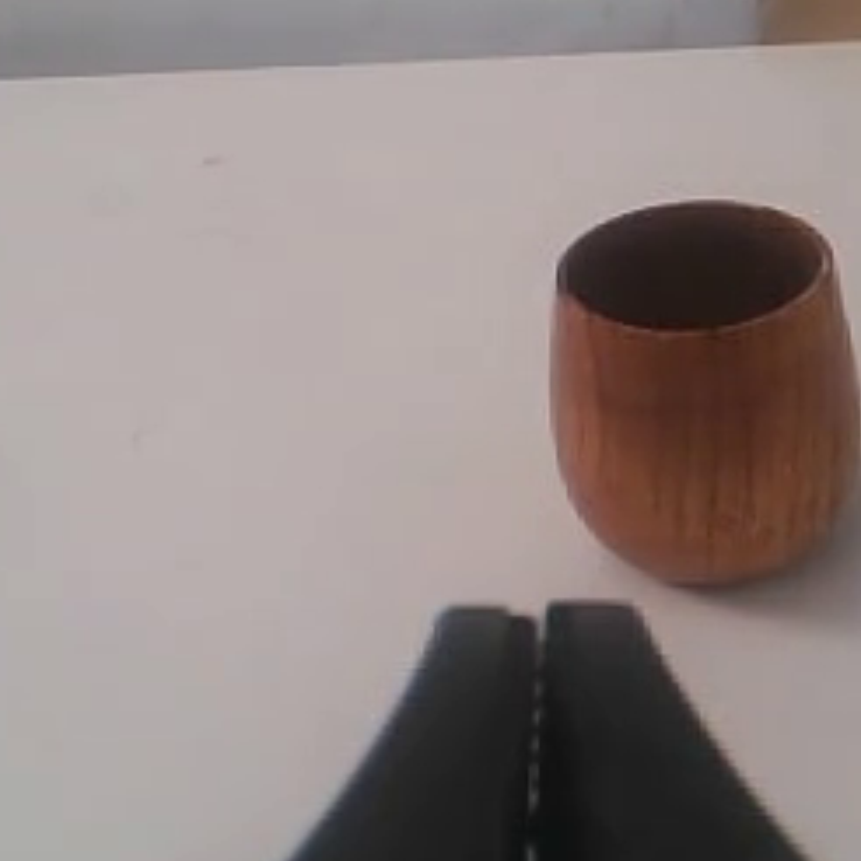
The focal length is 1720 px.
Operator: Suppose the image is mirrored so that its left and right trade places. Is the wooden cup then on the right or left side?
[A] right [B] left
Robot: B
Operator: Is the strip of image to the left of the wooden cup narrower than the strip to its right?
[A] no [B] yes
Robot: A
